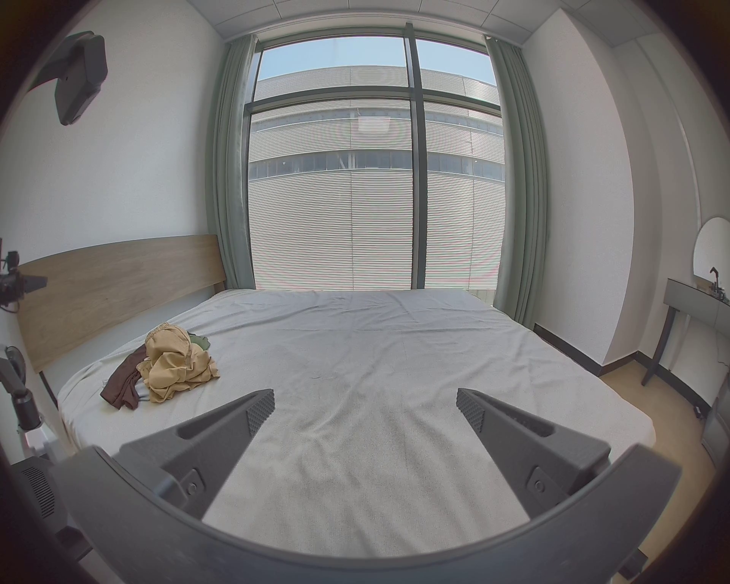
Find the distance between the surface at <354, 127> and the surface at <539, 215>.
1) 301 centimeters
2) 547 centimeters
3) 166 centimeters
3)

Give an estimate of the distance between the surface at <492, 232> and the surface at <492, 153>.
1) 36 centimeters
2) 10 centimeters
3) 19 centimeters
4) 69 centimeters
4)

Compared to the surface at <380, 333>, how much farther from the lens is the surface at <317, 138>?
1) 38 centimeters
2) 54 centimeters
2)

Let me know the depth of the surface at <492, 153>.
1) 310 centimeters
2) 125 centimeters
3) 79 centimeters
4) 196 centimeters
2)

Judge whether the surface at <492, 232> lies more than 280 centimeters away from the camera.
1) Yes
2) No
2)

More than 210 centimeters between the camera and the surface at <395, 118>?
1) Yes
2) No
2)

